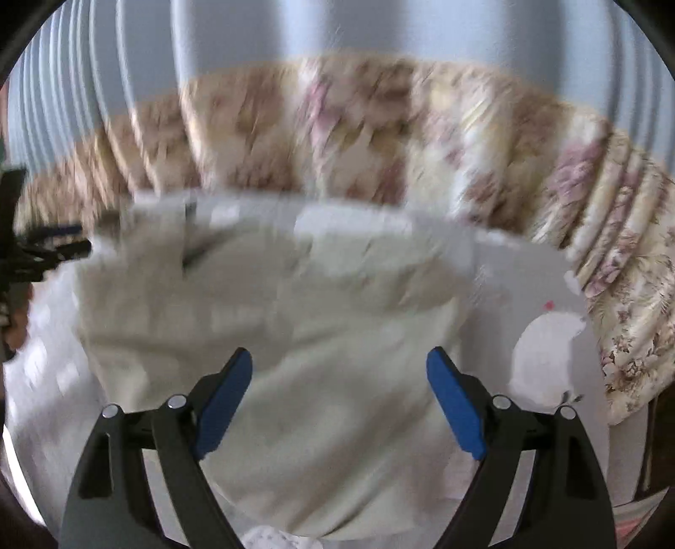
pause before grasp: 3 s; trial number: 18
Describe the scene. A plain, pale grey-beige cloth lies spread out and slightly rumpled on a light grey printed sheet. Behind it hangs gathered fabric, pale blue above and floral below. A gripper with blue pads is in the foreground, and part of another dark device is at the left edge.
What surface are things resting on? They are resting on a light grey printed sheet that looks like bedding.
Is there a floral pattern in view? Yes, on the hanging fabric.
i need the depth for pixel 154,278 277mm.
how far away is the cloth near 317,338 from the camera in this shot 238mm.
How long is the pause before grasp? 3 s
